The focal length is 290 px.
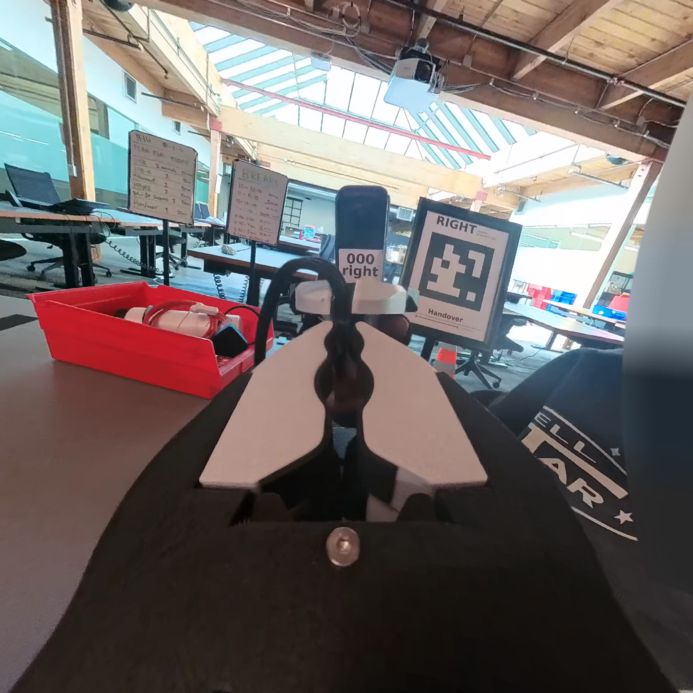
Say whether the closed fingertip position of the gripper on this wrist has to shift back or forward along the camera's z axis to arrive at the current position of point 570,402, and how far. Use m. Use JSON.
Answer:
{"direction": "forward", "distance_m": 0.131}

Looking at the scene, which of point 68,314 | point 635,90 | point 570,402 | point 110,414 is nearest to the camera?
point 570,402

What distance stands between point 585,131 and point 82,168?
6.339 metres

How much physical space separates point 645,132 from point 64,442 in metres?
6.082

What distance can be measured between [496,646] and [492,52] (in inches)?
202.50

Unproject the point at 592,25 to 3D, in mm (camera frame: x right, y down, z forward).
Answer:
(2403, -3140, 2840)

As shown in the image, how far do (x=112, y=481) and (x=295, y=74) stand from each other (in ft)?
21.457

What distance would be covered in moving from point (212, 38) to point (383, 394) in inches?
262.04

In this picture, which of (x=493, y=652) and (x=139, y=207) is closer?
(x=493, y=652)

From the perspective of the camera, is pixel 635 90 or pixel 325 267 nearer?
pixel 325 267

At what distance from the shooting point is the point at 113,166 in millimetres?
4820

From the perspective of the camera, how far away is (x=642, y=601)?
6.94 inches

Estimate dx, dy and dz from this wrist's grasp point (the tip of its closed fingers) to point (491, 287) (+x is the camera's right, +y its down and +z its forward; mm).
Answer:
(333, -126, 521)

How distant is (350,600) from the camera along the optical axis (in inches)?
1.71

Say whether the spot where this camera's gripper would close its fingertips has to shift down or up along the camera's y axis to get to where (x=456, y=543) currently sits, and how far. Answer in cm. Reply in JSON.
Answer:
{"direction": "down", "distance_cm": 4.3}

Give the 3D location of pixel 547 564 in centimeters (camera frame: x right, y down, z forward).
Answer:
(3.5, 3.8, 5.0)

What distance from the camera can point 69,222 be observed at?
2.200 meters

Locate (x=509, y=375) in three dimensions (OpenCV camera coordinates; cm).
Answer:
(170.0, 30.7, 303.4)

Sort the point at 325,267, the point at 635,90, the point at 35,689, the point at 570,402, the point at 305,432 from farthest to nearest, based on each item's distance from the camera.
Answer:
the point at 635,90
the point at 570,402
the point at 325,267
the point at 305,432
the point at 35,689

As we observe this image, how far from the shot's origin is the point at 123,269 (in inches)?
150.28

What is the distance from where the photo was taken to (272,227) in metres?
1.453

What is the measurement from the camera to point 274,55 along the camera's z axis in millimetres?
4582

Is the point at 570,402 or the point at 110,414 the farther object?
the point at 110,414

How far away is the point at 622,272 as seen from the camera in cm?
462.7

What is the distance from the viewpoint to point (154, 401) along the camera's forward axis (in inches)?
16.18

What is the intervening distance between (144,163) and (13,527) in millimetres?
1492

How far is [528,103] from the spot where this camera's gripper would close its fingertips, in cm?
518.3
